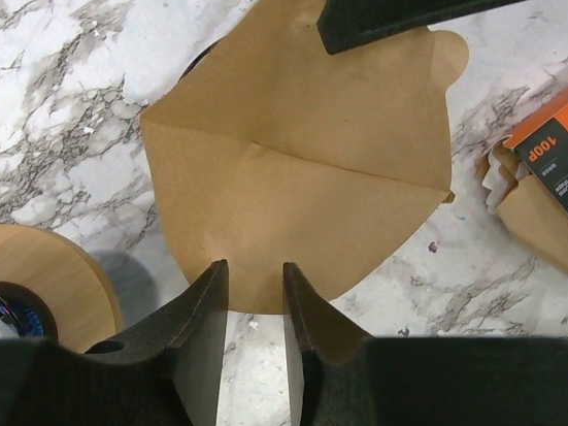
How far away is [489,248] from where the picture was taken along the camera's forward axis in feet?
1.199

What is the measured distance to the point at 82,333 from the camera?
0.204 metres

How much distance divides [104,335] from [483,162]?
13.14 inches

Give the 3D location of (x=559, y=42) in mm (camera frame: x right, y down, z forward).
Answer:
(253, -156, 376)

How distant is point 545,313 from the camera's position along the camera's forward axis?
366 millimetres

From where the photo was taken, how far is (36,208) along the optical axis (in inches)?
13.55

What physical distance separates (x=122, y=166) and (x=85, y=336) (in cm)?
18.3

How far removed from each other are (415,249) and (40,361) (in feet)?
1.167

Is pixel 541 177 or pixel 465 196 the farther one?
pixel 465 196

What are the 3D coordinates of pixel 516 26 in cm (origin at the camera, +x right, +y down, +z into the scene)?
(21.3, -17.1, 37.5)

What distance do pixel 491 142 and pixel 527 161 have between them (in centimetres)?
6.1

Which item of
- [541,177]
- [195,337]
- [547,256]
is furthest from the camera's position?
[547,256]

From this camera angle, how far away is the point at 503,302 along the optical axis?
1.196ft

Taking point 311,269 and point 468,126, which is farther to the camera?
point 468,126

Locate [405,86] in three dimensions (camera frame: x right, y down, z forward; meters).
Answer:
(0.040, -0.042, 0.135)

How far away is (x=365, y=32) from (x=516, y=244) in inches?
12.41

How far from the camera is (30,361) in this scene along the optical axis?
0.033 meters

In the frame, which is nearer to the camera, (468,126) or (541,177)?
(541,177)

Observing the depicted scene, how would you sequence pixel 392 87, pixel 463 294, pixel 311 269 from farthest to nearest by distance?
pixel 463 294
pixel 311 269
pixel 392 87

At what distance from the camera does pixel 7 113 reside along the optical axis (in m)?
0.346

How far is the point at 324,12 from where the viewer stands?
12.7 cm

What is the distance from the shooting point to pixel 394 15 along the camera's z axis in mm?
122

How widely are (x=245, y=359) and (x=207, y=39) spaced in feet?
0.933
